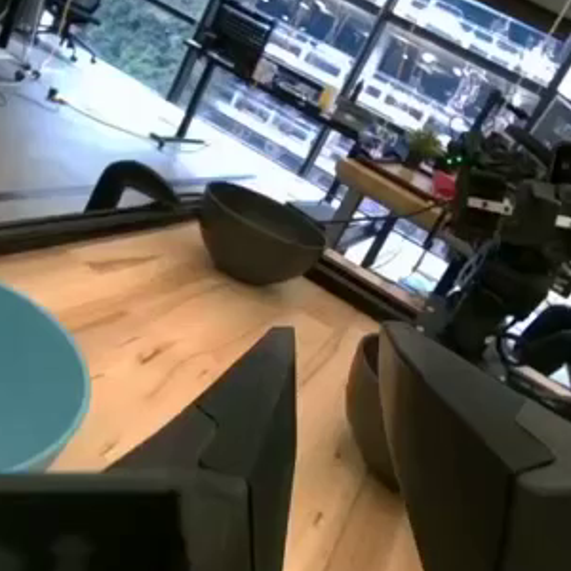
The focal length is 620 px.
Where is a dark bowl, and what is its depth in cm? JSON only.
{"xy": [265, 240], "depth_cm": 62.6}
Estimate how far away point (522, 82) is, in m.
4.638
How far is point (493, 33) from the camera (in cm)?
464.1
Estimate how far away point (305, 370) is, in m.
0.550
